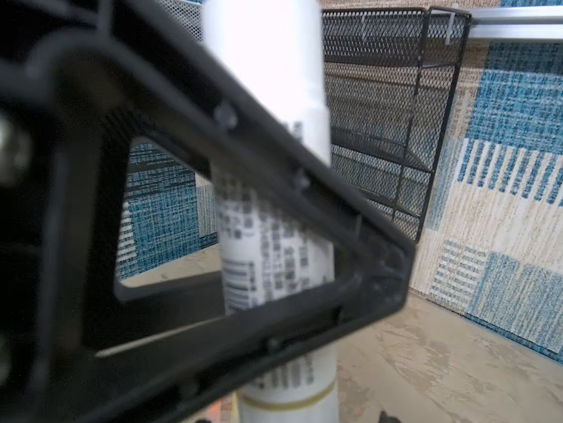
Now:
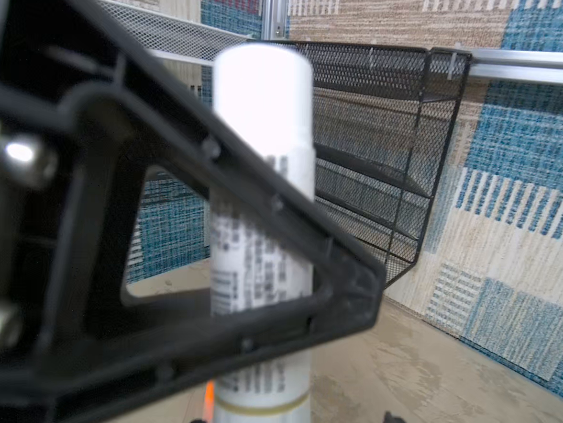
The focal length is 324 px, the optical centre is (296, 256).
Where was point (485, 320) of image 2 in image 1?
[491, 295]
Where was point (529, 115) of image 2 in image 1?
[533, 78]
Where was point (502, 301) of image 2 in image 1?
[508, 274]
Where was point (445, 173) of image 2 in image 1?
[446, 145]
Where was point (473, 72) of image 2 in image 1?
[472, 34]
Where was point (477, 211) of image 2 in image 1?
[480, 184]
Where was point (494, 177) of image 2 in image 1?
[497, 146]
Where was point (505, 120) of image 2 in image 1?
[507, 85]
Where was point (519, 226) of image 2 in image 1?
[524, 196]
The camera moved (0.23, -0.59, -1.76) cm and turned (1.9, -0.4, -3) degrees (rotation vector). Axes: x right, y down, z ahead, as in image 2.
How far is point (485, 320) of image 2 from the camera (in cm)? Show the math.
In image 1: (491, 295)
Lens distortion: small
With the camera's turn undone = (491, 295) rotated by (-1.9, 0.4, 3) degrees = (492, 316)
Shift in x = 492 - 485 = 7 px, too small to triangulate
Depth by eye ~ 53.4 cm
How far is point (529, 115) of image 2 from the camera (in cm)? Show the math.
In image 1: (533, 78)
Lens distortion: small, but non-square pixels can throw off triangulation
Depth by eye ~ 43.3 cm
